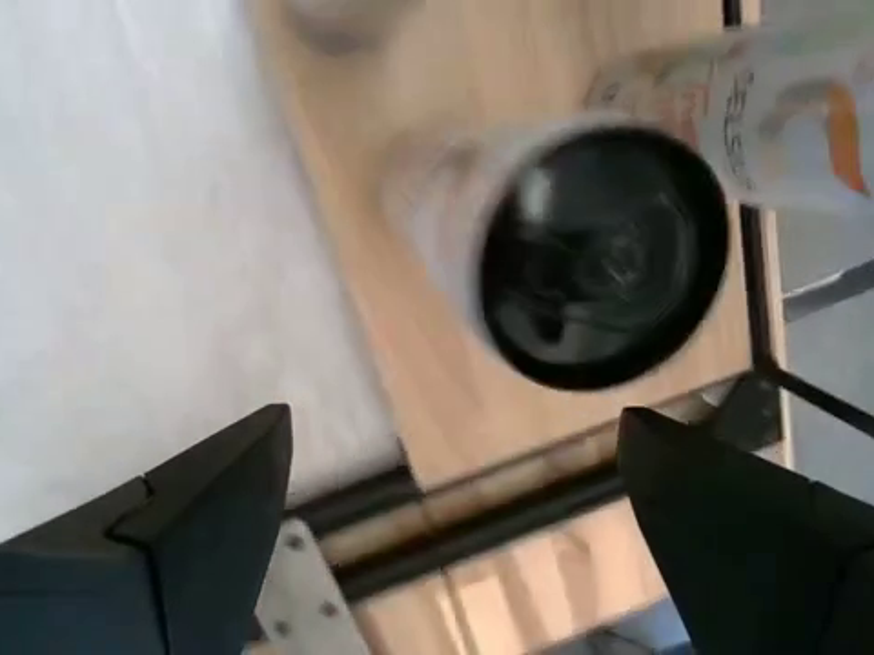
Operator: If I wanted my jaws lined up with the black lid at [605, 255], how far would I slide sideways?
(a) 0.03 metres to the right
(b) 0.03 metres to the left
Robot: a
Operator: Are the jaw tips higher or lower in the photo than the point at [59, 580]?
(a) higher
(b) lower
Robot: a
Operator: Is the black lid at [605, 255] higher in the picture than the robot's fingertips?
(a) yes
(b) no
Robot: a
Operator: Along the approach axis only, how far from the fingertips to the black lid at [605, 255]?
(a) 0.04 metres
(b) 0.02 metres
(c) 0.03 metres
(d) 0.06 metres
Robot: b
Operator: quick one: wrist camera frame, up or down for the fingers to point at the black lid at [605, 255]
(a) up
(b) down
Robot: a
